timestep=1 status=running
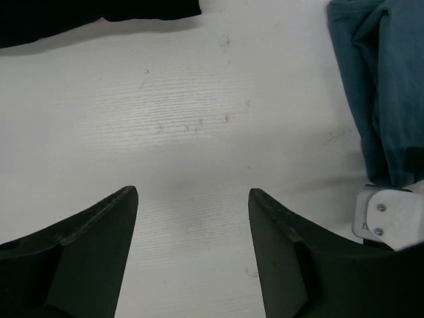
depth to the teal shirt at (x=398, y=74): 305 millimeters
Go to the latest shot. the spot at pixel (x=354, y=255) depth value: 63 millimeters
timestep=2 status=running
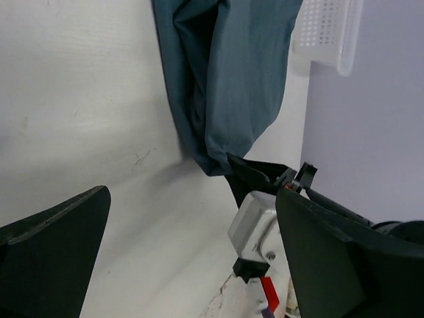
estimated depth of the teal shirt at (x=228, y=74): 307 millimeters
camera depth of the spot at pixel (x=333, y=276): 89 millimeters
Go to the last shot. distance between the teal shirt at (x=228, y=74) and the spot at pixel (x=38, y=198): 214 millimeters
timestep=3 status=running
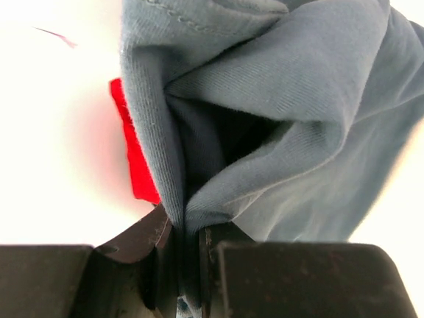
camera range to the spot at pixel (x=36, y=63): 451 millimeters
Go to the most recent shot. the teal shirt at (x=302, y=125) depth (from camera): 93 millimeters
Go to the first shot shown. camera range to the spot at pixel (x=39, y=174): 314 millimeters
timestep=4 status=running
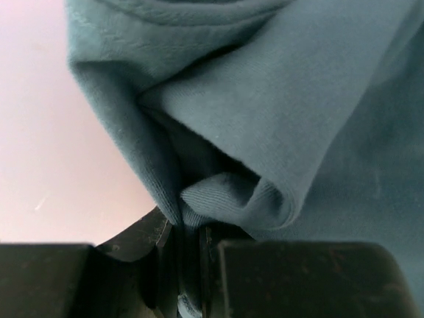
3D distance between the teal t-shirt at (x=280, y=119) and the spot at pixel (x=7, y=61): 270 millimeters
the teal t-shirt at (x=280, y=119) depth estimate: 82 millimeters
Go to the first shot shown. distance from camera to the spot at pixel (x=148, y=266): 335 millimeters
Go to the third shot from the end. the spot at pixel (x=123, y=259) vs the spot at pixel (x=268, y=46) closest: The spot at pixel (x=123, y=259)
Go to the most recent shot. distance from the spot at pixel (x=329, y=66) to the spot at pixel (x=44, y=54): 270 millimeters
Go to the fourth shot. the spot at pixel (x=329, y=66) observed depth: 87 millimeters
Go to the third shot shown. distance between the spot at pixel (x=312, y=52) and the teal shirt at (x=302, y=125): 24 millimeters
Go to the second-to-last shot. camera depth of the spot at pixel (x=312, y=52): 93 millimeters
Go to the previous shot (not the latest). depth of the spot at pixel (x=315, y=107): 88 millimeters
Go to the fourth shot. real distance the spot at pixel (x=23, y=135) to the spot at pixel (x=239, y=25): 259 millimeters
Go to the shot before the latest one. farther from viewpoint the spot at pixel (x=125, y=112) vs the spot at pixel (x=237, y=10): The spot at pixel (x=125, y=112)
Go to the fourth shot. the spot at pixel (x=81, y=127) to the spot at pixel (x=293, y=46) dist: 263 millimeters
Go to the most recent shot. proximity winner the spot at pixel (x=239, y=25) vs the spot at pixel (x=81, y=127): The spot at pixel (x=239, y=25)
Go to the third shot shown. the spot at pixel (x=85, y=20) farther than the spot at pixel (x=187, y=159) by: 324 millimeters
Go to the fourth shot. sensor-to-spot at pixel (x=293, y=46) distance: 86 millimeters
